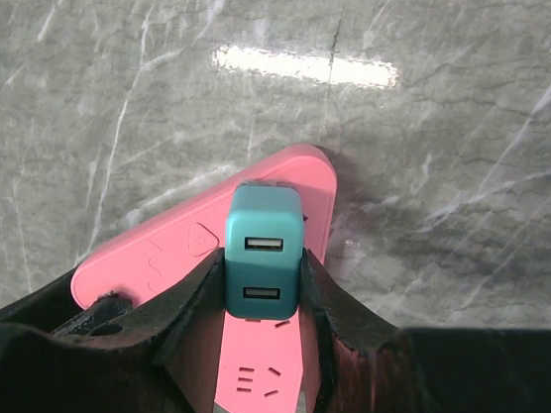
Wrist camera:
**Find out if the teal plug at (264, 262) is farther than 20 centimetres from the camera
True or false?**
False

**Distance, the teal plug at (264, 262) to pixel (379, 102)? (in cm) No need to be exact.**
The vector from the teal plug at (264, 262) to pixel (379, 102) has a length of 10 centimetres.

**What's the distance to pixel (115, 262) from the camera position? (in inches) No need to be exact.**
Pixel (115, 262) lies at roughly 7 inches from the camera.

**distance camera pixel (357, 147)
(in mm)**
Measured from the camera, pixel (357, 147) is 188 millimetres away.

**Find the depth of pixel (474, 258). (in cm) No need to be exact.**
The range from the camera to pixel (474, 258) is 18 centimetres.

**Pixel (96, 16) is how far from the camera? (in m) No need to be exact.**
The camera sees pixel (96, 16) at a depth of 0.23 metres.

